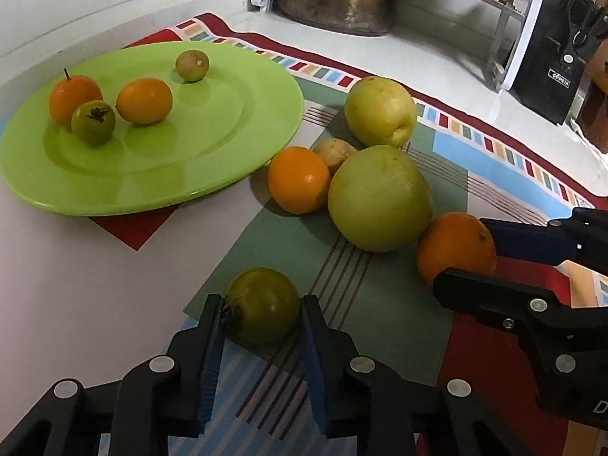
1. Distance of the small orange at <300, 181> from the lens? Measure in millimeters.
That's 151 mm.
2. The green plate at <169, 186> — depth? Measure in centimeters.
15.3 cm, roughly.
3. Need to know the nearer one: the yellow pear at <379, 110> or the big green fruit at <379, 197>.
The big green fruit, it seems.
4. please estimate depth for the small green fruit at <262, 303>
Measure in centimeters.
That's 10.9 cm.
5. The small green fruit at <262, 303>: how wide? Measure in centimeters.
roughly 2.6 cm
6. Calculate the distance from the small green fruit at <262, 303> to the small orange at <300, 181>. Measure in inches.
About 2.6 in apart.
